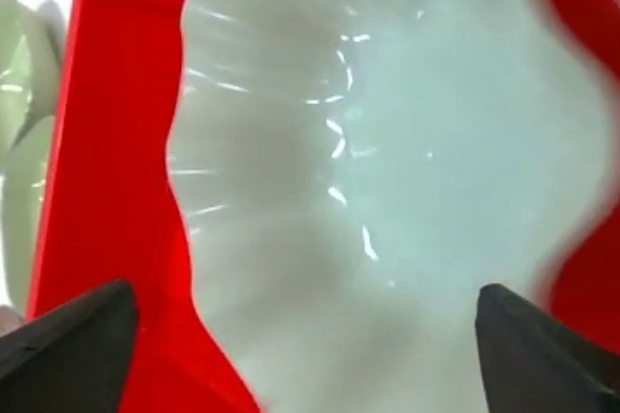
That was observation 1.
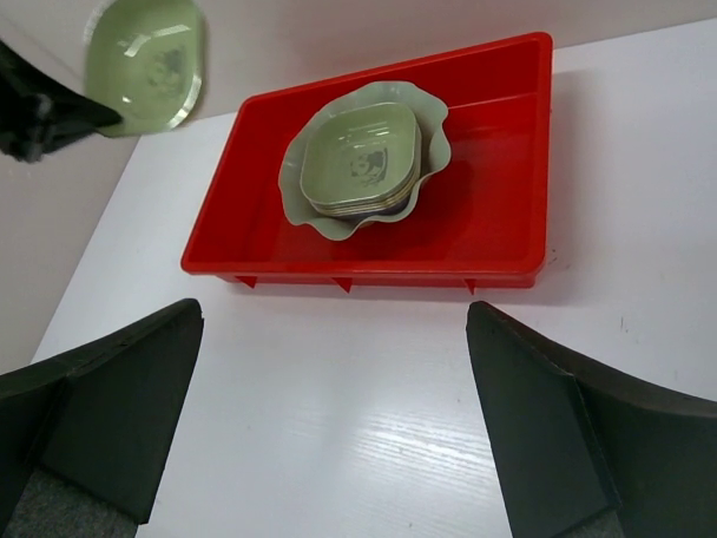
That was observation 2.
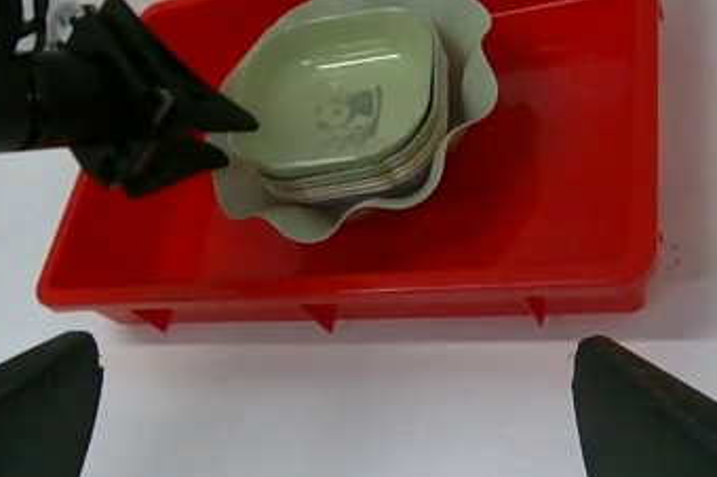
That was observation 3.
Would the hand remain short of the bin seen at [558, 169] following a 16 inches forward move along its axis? no
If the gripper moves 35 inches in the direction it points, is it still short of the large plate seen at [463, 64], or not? no
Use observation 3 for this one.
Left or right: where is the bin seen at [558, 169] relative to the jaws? Right.
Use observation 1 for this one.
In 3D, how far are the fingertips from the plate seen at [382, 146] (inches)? 5.1 inches away.
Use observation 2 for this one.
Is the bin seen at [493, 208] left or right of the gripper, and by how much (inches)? About 6.4 inches to the right, I think.
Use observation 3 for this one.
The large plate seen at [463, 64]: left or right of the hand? Going by the photo, right.
